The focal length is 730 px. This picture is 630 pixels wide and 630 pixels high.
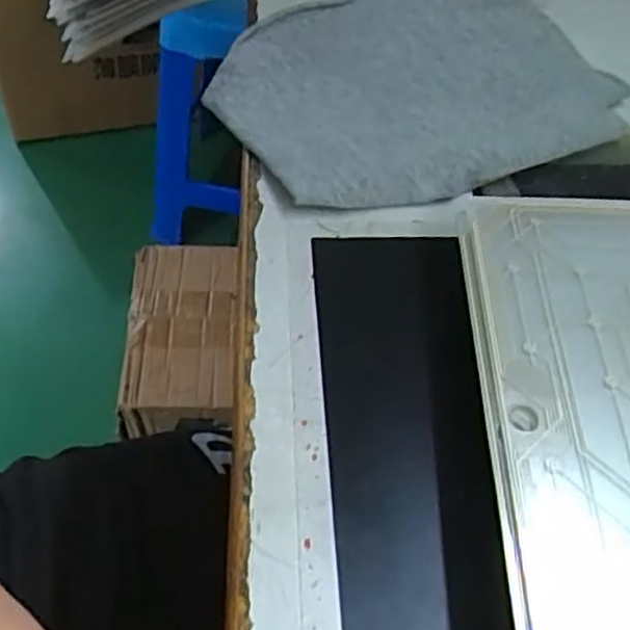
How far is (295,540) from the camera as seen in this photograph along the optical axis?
7.37 inches

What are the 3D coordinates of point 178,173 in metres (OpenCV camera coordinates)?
(-0.239, -0.248, 1.267)

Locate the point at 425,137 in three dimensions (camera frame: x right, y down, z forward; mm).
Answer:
(42, -67, 279)

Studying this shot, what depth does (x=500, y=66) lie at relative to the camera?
1.039 feet

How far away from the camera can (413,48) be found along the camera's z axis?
0.321 m

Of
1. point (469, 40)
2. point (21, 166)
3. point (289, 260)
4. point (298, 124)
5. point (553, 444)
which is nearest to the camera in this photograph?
point (553, 444)

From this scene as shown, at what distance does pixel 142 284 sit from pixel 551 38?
0.825m

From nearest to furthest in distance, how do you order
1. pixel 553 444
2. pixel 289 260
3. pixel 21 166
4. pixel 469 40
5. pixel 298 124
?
pixel 553 444 → pixel 289 260 → pixel 298 124 → pixel 469 40 → pixel 21 166

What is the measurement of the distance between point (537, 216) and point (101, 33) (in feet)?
0.848

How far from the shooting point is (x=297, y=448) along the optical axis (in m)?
0.203

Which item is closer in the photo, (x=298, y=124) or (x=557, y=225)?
(x=557, y=225)

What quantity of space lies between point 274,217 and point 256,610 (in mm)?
132

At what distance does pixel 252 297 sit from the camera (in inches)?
9.22

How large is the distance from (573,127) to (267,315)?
149mm

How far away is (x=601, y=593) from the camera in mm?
158

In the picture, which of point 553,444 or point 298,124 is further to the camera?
point 298,124

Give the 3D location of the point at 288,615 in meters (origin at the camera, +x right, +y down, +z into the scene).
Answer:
(-0.006, 0.071, 0.176)

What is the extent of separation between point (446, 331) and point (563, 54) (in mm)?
161

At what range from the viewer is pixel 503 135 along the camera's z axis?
28.2 centimetres

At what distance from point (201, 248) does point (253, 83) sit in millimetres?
826

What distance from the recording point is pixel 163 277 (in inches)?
42.54

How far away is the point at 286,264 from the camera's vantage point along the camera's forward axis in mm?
245

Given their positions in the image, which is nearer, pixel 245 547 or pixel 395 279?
pixel 245 547
